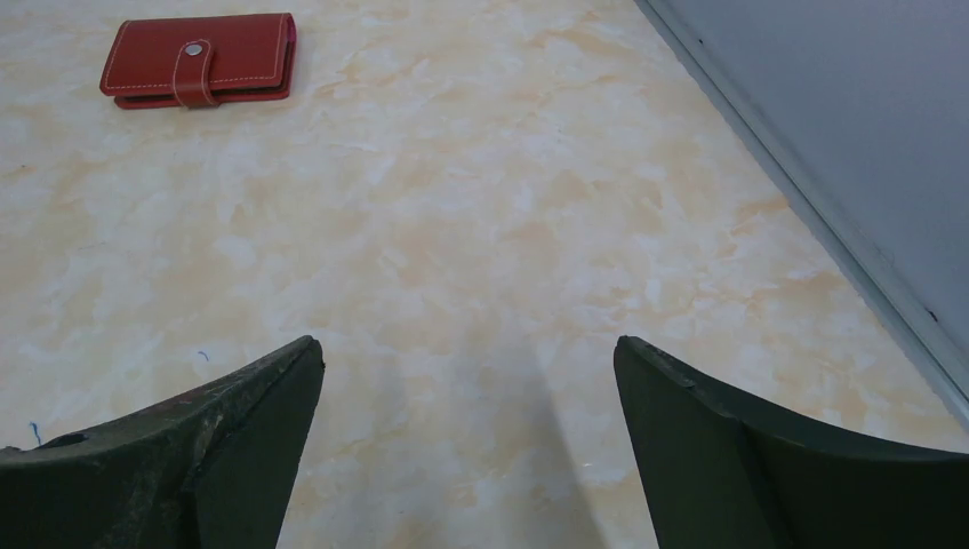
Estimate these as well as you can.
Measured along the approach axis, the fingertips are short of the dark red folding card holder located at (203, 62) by 20.8 centimetres.
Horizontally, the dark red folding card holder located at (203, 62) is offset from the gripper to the left.
